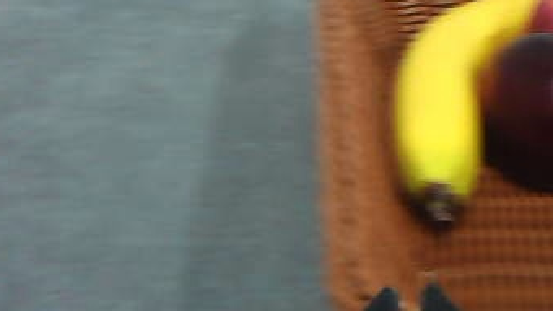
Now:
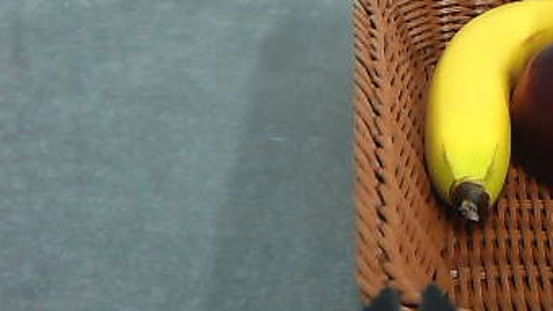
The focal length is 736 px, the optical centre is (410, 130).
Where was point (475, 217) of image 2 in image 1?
[445, 217]
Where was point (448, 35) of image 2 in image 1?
[411, 35]
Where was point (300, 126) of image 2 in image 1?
[269, 132]
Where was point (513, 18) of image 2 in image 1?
[475, 17]
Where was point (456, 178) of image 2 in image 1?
[425, 179]
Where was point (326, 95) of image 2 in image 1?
[294, 99]
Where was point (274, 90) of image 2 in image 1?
[241, 96]
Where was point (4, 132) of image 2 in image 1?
out of view
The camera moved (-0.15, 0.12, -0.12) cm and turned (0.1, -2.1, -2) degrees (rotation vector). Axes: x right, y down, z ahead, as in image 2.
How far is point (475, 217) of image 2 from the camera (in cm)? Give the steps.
Match in image 1: (445, 217)
Lens distortion: small
Without the rotation = (445, 217) rotated by (-0.1, 2.1, 2) degrees = (469, 220)
Disparity in x = 469 - 475 = -6 px, too small to triangulate
Depth by eye ≈ 27.4 cm
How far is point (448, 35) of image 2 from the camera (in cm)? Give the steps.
Match in image 1: (411, 35)
Lens distortion: small
Without the rotation = (411, 35) rotated by (-0.1, 2.1, 2) degrees = (441, 37)
Disparity in x = 441 - 448 = -7 px, too small to triangulate
Depth by eye ≈ 43.3 cm
